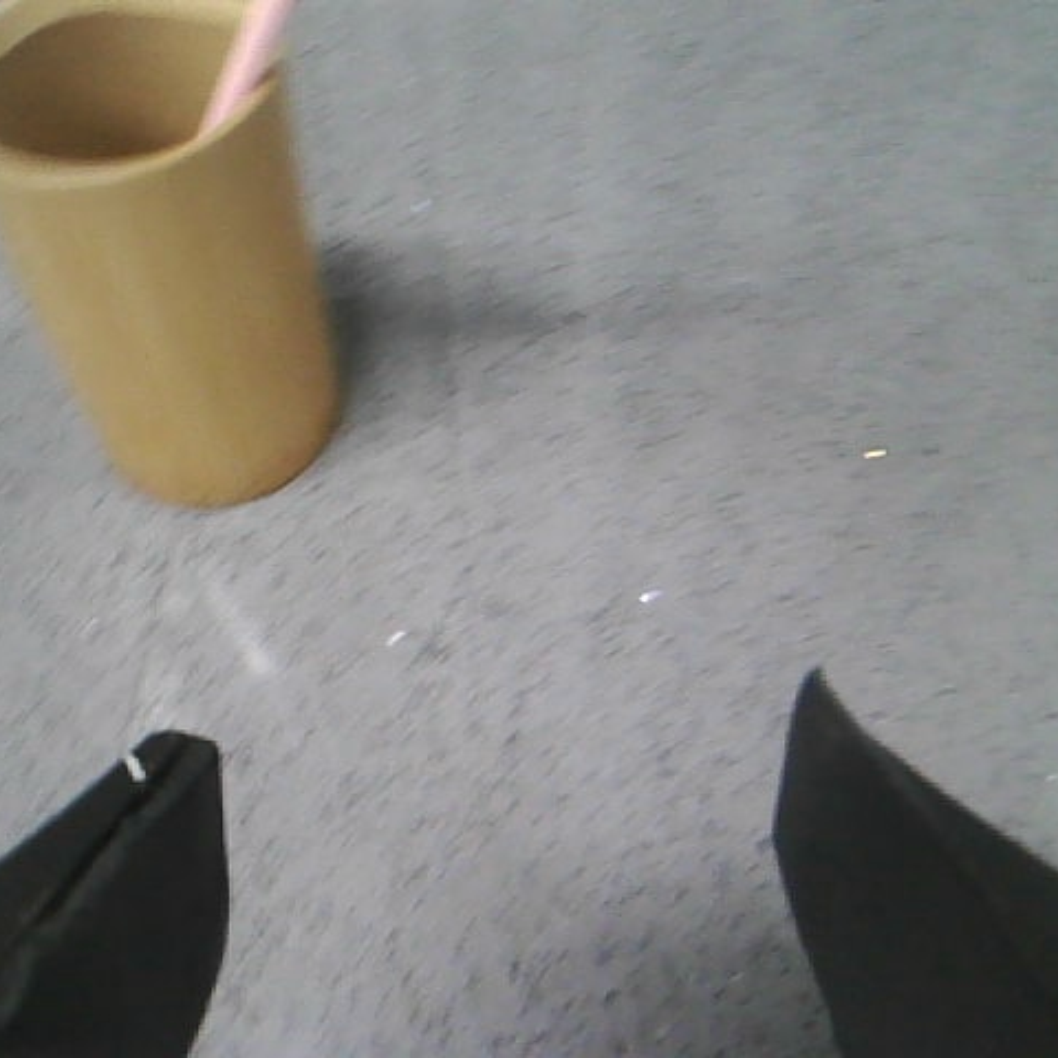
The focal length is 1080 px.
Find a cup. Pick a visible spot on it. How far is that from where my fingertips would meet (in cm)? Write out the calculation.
Where the fingertips would meet: at (501, 801), depth ≈ 11.7 cm
Cup: at (155, 236), depth ≈ 25.3 cm
Ahead = object depth - fingertip depth = 25.3 - 11.7 = 13.6 cm
Right of the fingertips ≈ -7.7 cm
Down from the fingertips ≈ -9.4 cm
Total distance = √(ahead² + right² + down²) = √(13.6² + (-7.7)² + (-9.4)²) = 18.2 cm
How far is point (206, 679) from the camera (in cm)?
31.6
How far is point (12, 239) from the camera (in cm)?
25.7
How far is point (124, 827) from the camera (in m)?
0.091
